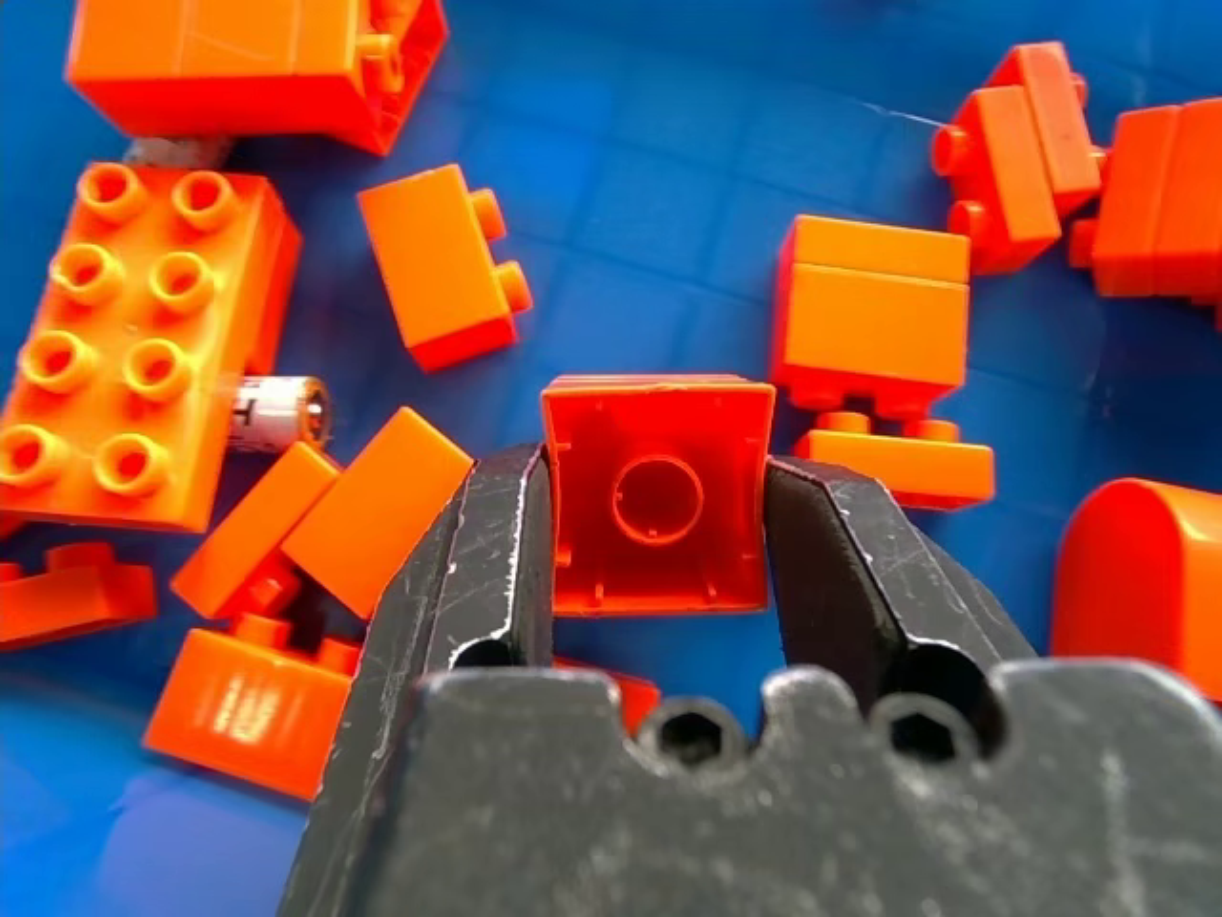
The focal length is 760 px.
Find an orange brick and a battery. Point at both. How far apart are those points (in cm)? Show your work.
Orange brick: at (375, 514), depth ~ 11.6 cm
Battery: at (281, 411), depth ~ 11.9 cm
Gap in the image plane ~ 2.3 cm
Depth gap = 11.9 - 11.6 = 0.3 cm
Total distance = sqrt(gap in the image plane**2 + depth gap**2) = sqrt(2.3**2 + 0.3**2) = 2.3 cm
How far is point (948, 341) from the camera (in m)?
0.121
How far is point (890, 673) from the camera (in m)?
0.065
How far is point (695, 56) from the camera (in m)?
0.150
